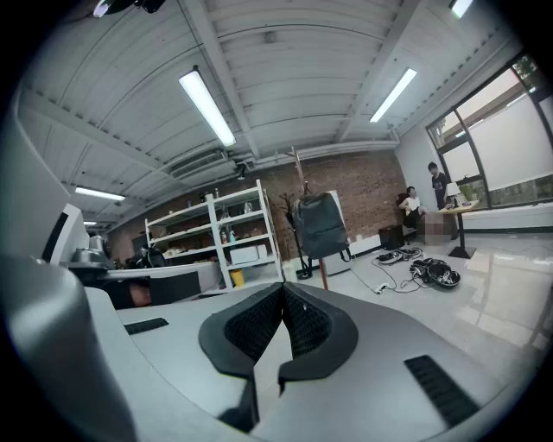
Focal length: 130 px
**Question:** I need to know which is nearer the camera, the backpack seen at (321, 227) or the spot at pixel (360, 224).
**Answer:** The backpack seen at (321, 227).

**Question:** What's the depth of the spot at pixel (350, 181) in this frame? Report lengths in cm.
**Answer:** 273.1 centimetres.

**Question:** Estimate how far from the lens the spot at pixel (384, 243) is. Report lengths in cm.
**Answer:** 249.2 centimetres.

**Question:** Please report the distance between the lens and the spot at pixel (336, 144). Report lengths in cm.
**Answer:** 236.0 centimetres.

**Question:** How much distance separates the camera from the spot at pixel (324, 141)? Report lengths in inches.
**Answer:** 106.2 inches.

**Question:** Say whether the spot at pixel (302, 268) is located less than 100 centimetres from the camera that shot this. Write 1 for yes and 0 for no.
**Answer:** 0

